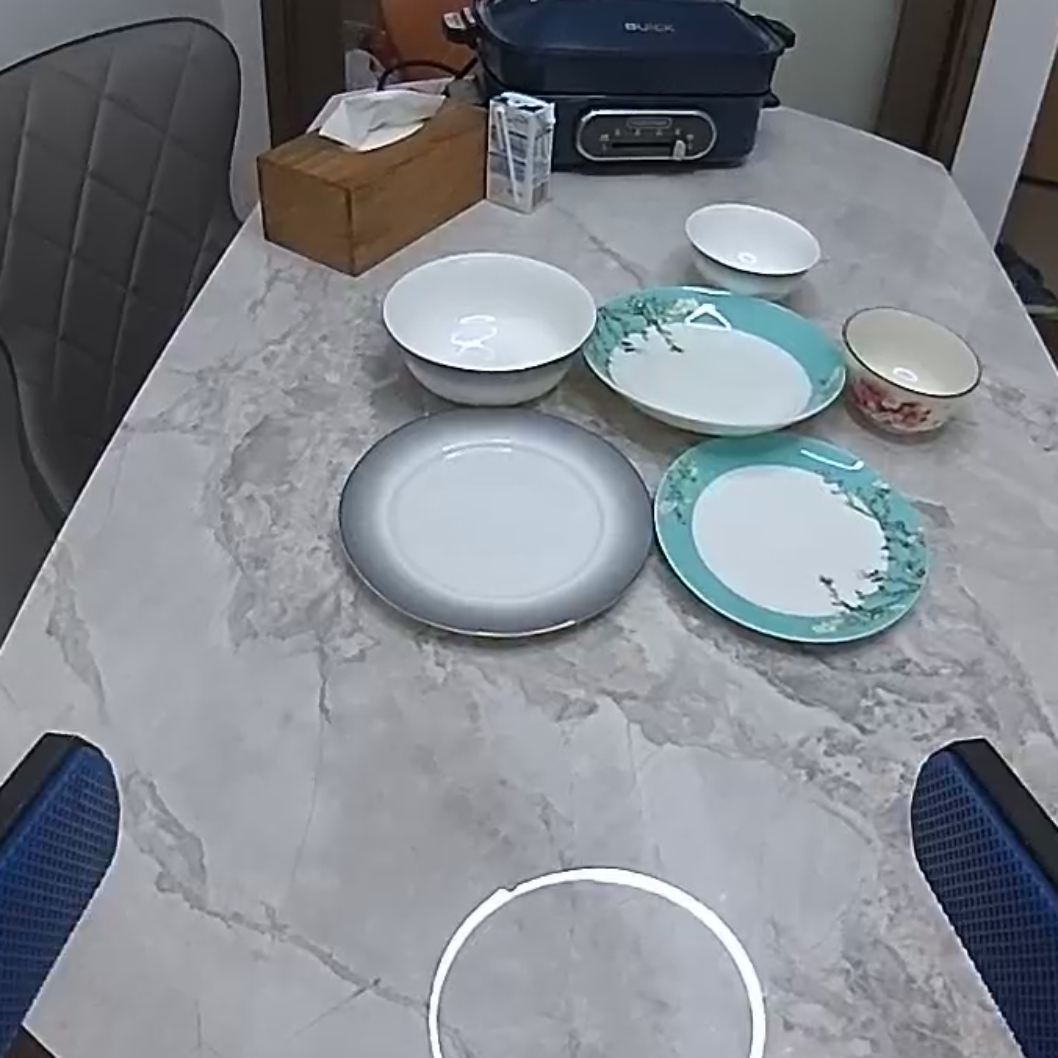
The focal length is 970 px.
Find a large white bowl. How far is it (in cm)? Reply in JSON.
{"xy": [490, 327], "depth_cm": 76.4}
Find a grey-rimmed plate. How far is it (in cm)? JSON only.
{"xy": [493, 523], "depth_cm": 63.1}
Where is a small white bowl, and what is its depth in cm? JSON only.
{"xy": [752, 249], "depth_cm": 83.4}
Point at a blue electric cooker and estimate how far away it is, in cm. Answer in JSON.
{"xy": [626, 77], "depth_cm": 91.5}
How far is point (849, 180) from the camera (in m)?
1.052
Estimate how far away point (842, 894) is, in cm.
45.1
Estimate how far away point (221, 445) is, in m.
0.672
